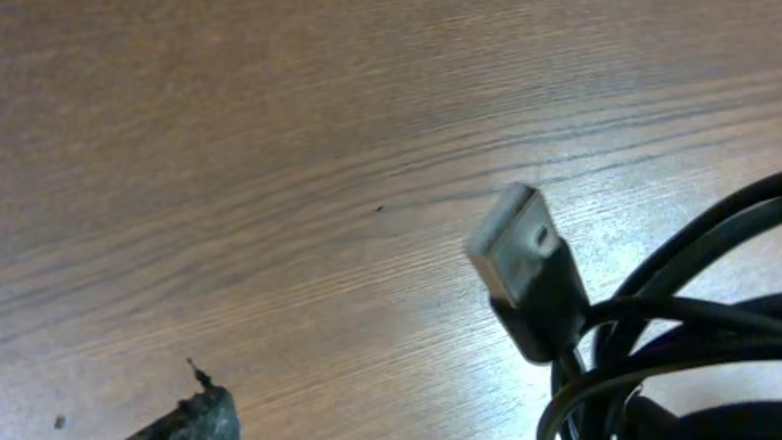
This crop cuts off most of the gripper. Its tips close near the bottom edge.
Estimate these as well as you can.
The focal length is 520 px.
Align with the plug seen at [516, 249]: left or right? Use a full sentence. Aligning the TCP with the plug seen at [516, 249] requires a shift to the right.
